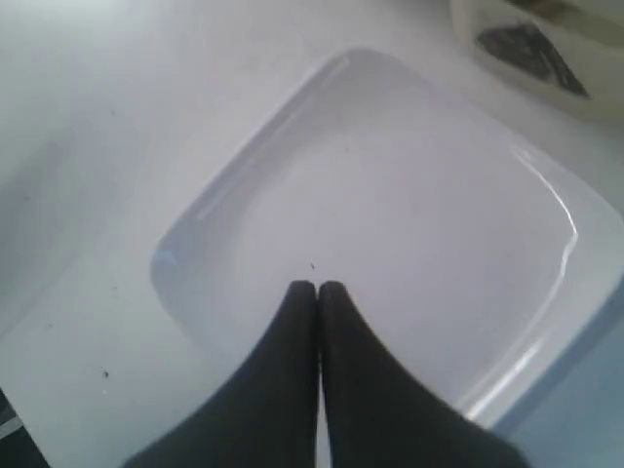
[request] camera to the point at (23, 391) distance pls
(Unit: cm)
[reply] 37 cm
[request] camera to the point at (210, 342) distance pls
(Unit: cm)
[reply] 34 cm
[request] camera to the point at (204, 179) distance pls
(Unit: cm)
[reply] 37 cm
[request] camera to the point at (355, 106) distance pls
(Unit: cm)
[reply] 35 cm
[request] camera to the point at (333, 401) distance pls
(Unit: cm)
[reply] 8 cm
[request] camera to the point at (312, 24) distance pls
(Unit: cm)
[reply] 39 cm
